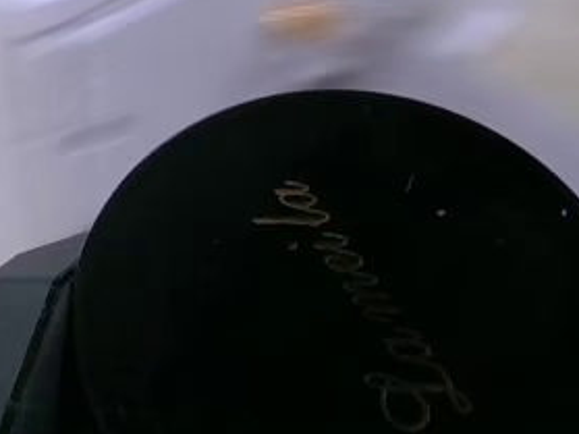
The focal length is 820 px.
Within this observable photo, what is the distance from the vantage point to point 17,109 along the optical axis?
175 millimetres

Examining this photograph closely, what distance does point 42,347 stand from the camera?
2.65 inches

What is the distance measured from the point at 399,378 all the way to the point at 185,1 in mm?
118

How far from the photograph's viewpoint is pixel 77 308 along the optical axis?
72 millimetres

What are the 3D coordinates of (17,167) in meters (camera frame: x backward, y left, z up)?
(-0.188, 0.063, 0.012)

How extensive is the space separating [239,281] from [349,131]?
2.1 centimetres

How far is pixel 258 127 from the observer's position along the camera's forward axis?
85mm

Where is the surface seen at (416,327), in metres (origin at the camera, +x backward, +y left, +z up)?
(-0.073, -0.011, -0.010)

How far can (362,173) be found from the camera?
0.271 feet

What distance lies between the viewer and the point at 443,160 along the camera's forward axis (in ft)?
0.276

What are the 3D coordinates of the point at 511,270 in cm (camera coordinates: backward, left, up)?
(-7.7, -2.1, -0.5)

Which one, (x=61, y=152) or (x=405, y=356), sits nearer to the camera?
(x=405, y=356)

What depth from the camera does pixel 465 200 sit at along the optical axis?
0.268ft

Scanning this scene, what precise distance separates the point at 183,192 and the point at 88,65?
0.095 meters

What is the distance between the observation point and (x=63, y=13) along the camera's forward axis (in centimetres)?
16.0

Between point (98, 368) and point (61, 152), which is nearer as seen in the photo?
point (98, 368)

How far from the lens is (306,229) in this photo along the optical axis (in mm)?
78

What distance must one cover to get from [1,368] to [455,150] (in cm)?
4.9

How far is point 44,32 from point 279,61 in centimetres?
6.2
